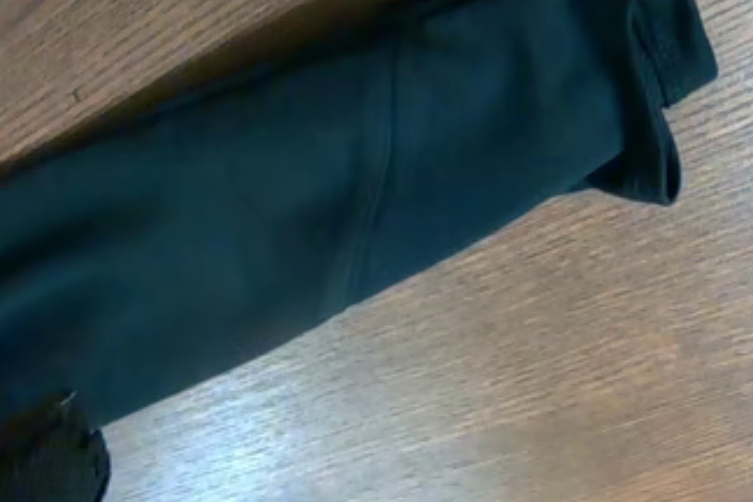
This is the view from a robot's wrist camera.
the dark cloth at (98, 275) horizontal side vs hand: Left
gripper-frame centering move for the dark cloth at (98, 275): Left by 0.11 metres, then down by 0.06 metres
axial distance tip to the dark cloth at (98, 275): 0.13 metres
